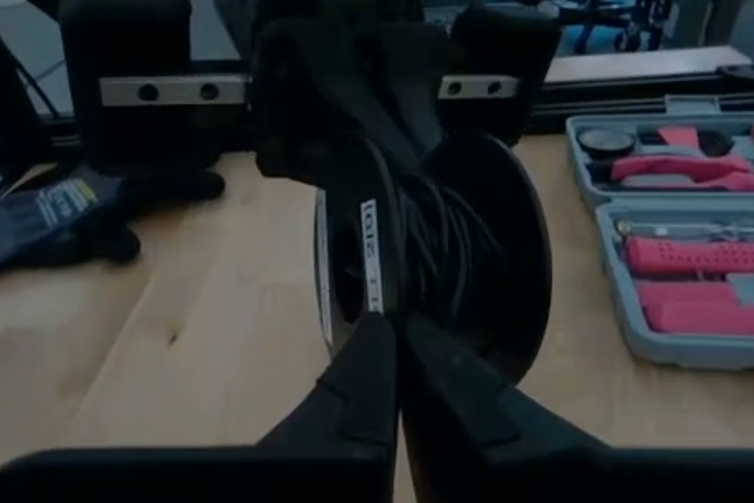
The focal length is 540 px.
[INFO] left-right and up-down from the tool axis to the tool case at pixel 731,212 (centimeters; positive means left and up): (-23.2, -4.3)
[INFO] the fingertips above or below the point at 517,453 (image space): above
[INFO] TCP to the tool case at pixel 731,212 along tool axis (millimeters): 227
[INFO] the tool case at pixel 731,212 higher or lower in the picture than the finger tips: higher
